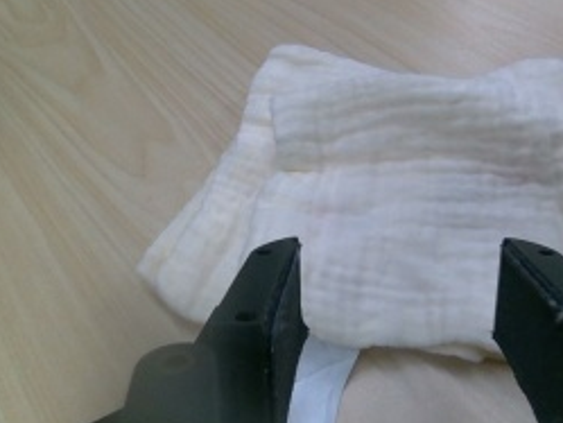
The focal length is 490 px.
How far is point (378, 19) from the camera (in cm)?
27.0
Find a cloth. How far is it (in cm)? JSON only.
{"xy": [478, 202], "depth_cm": 18.0}
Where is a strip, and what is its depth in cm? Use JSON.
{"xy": [313, 410], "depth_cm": 16.0}
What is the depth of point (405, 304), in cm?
17.5
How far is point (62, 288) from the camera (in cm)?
19.5
